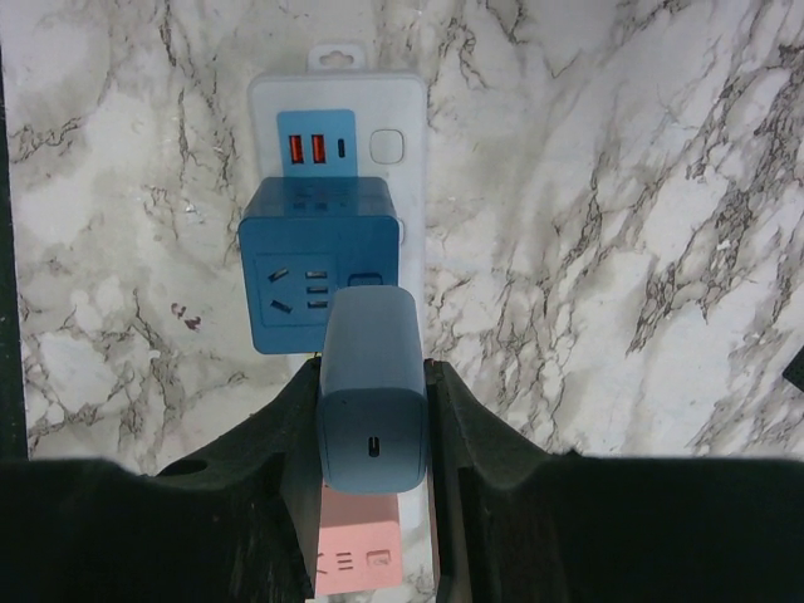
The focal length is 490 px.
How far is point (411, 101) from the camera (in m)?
0.218
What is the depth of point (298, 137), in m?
0.221
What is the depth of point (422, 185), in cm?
23.7
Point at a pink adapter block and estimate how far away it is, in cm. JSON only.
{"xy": [358, 537], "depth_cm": 26.1}
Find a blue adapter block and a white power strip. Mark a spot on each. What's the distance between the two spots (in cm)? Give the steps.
Blue adapter block: pixel (317, 235), depth ≈ 18.1 cm
White power strip: pixel (386, 101), depth ≈ 21.6 cm
Offset in the image plane ≈ 6.9 cm
Depth offset = 21.6 − 18.1 = 3.5 cm
Straight-line distance = √(offset in the image plane² + depth offset²) = √(6.9² + 3.5²) = 7.7 cm
